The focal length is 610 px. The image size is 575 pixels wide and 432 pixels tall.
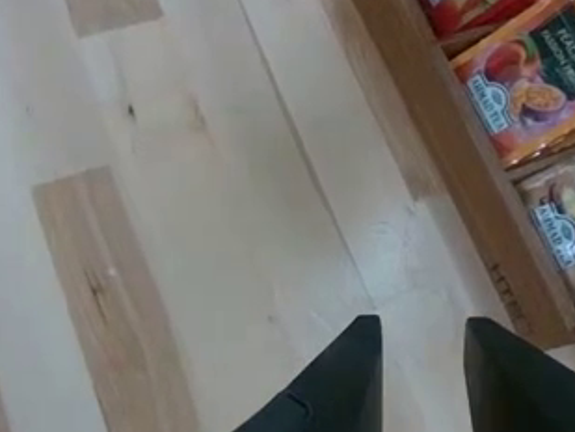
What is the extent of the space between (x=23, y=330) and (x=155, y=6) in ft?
0.596

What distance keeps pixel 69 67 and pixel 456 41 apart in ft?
0.651

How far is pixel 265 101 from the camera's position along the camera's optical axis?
33.2 cm

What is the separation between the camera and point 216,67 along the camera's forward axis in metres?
0.336

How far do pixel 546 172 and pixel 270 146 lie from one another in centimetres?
14.1

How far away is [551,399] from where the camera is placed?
0.226 feet

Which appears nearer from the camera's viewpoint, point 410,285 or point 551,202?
point 551,202

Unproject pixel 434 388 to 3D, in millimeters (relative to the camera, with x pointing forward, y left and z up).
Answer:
(289, -73, -85)

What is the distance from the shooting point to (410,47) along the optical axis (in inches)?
12.29

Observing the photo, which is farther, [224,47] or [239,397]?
[224,47]

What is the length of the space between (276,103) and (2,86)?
135 mm

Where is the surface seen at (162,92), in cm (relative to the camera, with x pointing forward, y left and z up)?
(32.8, 6.3, 6.4)

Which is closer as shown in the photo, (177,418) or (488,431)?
(488,431)

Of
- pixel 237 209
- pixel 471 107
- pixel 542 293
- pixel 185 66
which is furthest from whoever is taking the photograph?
pixel 185 66

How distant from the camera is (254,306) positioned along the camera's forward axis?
0.970ft

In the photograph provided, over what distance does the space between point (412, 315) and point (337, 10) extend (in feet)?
0.597

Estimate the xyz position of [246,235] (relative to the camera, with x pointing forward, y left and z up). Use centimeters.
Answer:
(30.7, 1.9, -1.0)

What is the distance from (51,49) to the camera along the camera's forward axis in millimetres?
331

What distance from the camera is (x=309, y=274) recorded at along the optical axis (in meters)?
0.303

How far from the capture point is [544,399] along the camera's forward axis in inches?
2.72

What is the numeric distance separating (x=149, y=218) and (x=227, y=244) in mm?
39

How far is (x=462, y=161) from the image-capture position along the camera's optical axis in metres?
0.299

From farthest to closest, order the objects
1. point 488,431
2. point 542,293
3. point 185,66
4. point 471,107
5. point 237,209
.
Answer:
1. point 185,66
2. point 237,209
3. point 471,107
4. point 542,293
5. point 488,431
